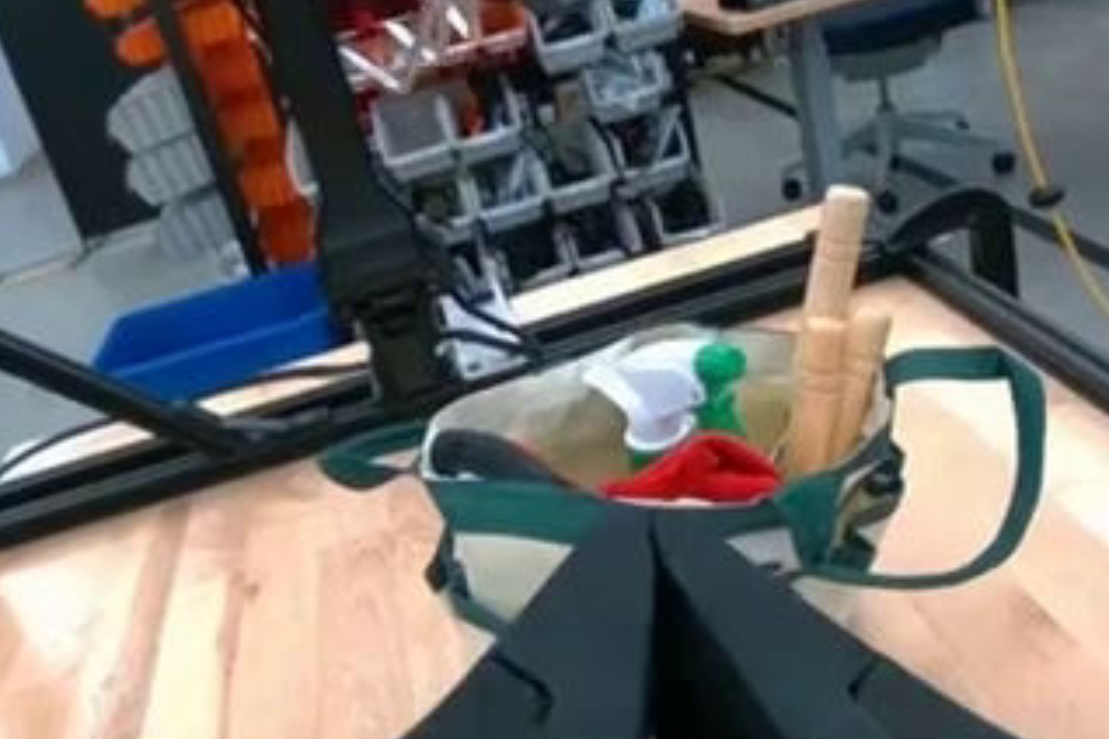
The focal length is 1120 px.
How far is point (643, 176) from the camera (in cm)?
244.8
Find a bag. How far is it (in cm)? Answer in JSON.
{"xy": [517, 521], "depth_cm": 40.3}
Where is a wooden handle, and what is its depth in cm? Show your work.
Position in the image: (845, 214)
Edge pixels: (823, 315), (850, 189)
Size in pixels = √((850 − 823)² + (315 − 189)²) = 129 px
Real size ≈ 5.0 cm
Distance from the camera = focal length × real size ÷ size in pixels = 1120 × 5.0 ÷ 129 = 43.4 cm
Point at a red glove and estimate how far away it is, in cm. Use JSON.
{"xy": [720, 475], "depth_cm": 39.1}
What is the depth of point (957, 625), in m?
0.492
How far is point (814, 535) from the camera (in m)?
0.367
